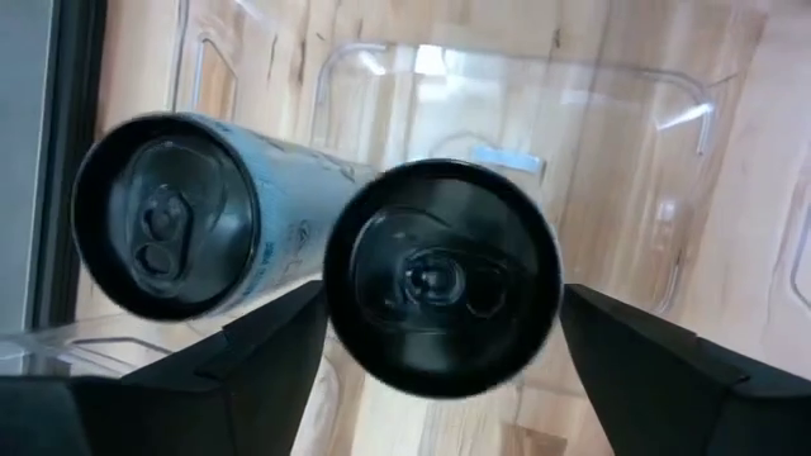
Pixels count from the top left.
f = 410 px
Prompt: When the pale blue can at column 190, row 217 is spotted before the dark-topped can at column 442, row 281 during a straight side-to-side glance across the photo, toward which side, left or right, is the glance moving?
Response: right

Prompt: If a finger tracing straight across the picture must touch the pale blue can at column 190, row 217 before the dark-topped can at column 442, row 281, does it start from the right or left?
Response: left

